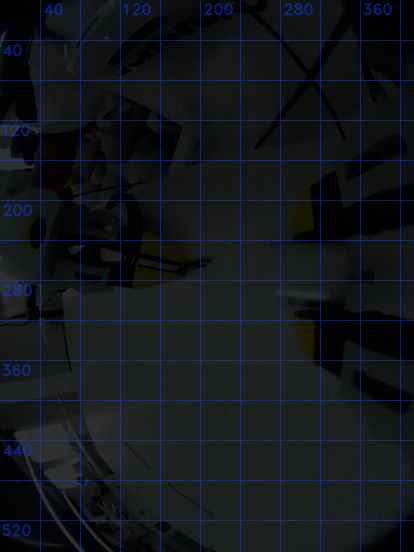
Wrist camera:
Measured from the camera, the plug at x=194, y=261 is 18.7 centimeters away.
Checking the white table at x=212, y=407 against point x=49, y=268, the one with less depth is point x=49, y=268.
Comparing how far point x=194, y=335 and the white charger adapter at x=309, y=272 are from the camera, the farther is point x=194, y=335.
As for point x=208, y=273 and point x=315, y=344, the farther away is point x=208, y=273.
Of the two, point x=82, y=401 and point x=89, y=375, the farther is point x=82, y=401.
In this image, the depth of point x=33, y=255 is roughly 10.6 centimeters.
